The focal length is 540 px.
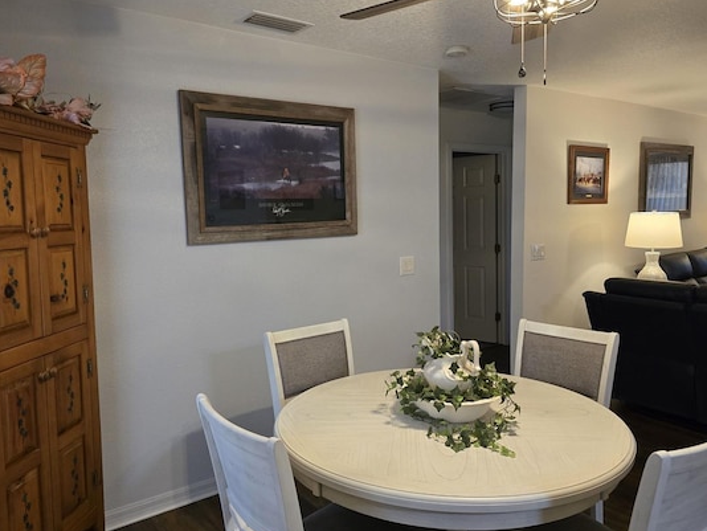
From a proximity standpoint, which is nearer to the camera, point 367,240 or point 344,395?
point 344,395

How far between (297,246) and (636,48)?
223 centimetres

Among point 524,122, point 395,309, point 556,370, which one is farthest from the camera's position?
point 524,122

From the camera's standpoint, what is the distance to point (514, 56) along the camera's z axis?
3.18 m

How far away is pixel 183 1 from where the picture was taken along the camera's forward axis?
228 cm

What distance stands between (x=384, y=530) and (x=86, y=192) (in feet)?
5.36

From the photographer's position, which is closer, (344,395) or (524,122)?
(344,395)

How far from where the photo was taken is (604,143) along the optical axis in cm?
463

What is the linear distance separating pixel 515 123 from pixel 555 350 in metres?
2.35

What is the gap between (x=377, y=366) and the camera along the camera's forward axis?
337cm

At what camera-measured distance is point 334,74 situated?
119 inches

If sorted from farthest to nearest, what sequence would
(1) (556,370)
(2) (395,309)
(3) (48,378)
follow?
(2) (395,309), (1) (556,370), (3) (48,378)

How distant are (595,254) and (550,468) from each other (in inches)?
144

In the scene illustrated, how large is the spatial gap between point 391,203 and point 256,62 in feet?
3.76

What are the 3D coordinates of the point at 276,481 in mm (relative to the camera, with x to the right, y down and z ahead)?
(-175, 487, 1239)

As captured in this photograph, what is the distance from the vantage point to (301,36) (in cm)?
274

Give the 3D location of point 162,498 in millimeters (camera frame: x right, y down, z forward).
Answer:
(-918, 1117, 2637)

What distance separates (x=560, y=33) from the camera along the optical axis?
2.76 m

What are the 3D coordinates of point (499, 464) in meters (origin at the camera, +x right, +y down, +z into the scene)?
(0.40, 0.54, 1.48)

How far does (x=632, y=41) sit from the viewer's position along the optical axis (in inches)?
115

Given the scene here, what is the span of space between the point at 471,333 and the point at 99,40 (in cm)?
438

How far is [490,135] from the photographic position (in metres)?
5.17

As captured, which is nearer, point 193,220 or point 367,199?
point 193,220
